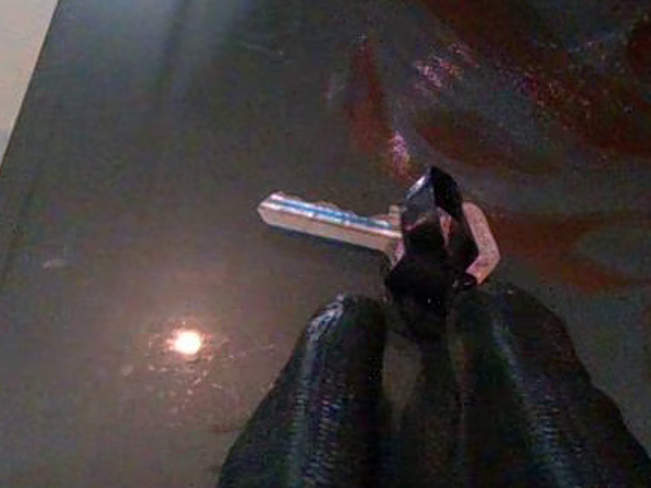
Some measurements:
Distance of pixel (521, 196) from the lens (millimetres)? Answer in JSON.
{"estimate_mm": 127}
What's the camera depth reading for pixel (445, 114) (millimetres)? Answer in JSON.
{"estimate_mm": 135}
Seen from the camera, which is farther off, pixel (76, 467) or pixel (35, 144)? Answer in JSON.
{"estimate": "pixel (35, 144)"}
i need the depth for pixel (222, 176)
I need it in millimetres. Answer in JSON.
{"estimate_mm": 127}
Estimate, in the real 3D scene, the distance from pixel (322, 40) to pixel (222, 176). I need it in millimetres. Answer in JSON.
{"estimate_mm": 41}
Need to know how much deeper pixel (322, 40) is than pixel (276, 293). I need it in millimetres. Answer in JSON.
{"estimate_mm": 23}
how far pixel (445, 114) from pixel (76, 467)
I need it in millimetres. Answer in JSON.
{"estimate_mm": 100}
